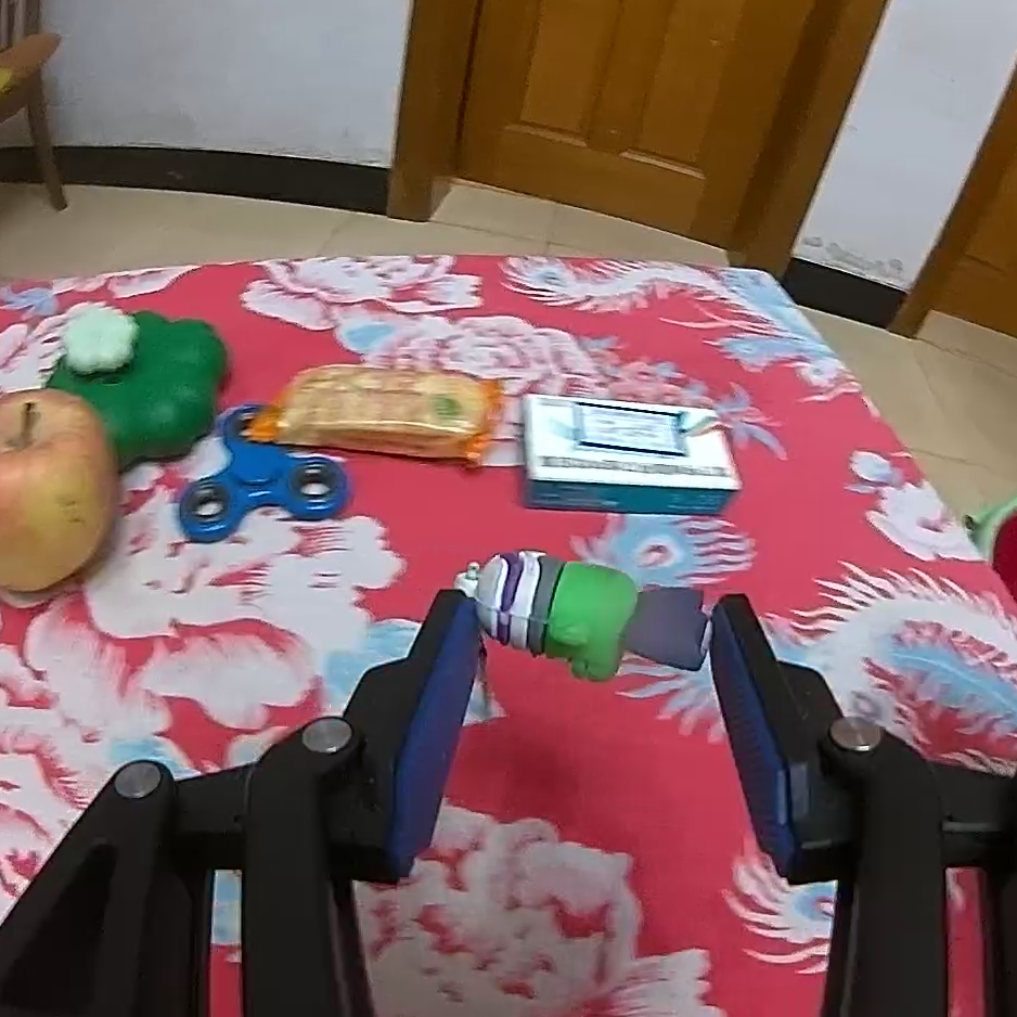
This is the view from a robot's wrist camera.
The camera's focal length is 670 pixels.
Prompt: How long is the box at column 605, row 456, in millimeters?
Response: 91 millimeters

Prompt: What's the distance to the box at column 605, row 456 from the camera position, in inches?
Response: 10.7 inches

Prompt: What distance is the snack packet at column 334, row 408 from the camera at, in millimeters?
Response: 259 millimeters

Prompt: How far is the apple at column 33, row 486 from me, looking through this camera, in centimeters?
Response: 15.5 centimeters

